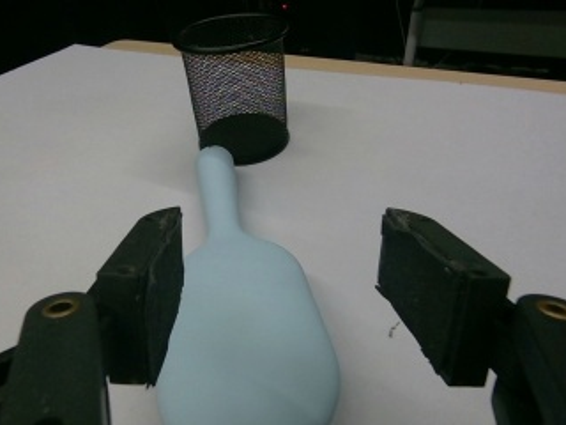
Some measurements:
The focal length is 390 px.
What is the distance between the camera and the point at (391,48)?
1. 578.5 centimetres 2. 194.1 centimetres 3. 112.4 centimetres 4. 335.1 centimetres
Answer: 2.
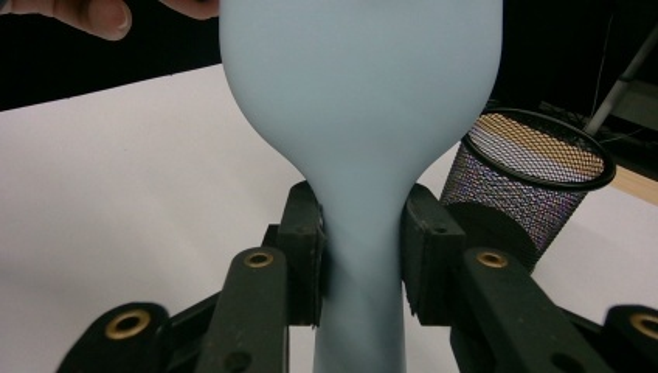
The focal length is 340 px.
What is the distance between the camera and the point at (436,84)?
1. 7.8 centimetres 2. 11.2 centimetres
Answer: 1.
